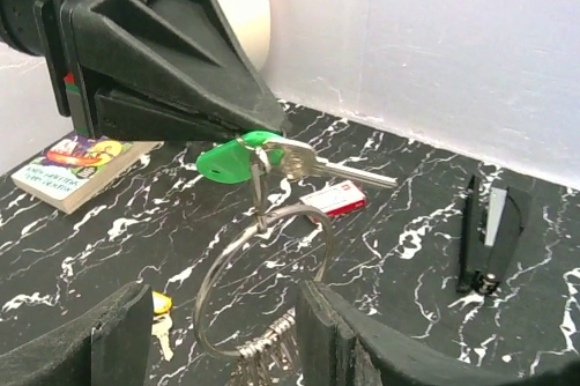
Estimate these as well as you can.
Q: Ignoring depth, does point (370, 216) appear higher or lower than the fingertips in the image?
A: higher
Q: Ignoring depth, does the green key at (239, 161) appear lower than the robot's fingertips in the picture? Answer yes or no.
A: no
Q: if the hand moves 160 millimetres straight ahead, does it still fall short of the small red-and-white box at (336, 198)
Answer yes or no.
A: yes
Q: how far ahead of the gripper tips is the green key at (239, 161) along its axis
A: about 48 millimetres
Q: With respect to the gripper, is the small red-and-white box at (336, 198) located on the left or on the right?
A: right
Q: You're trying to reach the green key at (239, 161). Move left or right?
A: right
